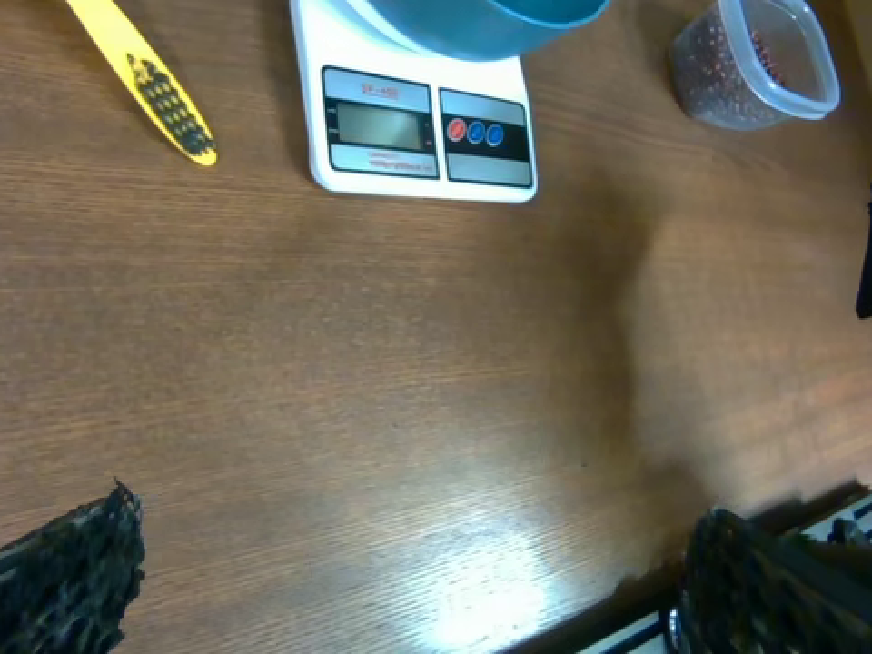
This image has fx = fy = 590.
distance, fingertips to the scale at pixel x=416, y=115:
280 mm
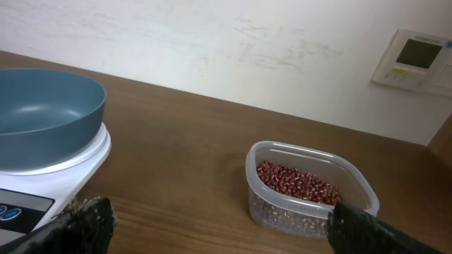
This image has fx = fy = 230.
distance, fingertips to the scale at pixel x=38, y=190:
259 mm
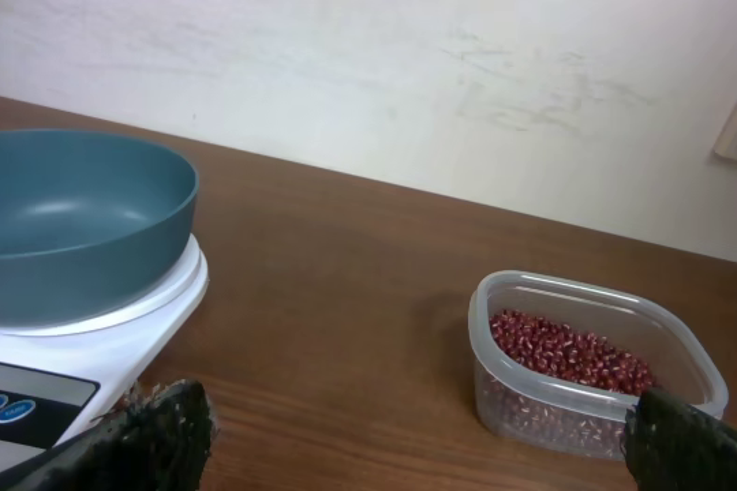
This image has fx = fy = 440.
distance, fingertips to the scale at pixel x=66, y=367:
257 mm
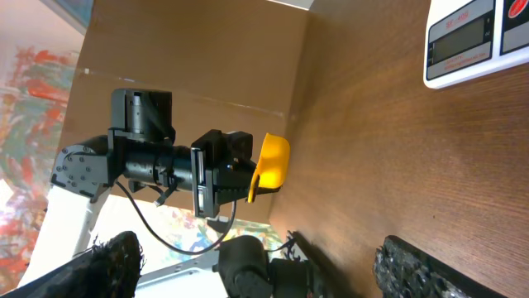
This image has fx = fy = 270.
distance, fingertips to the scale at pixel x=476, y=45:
243 mm
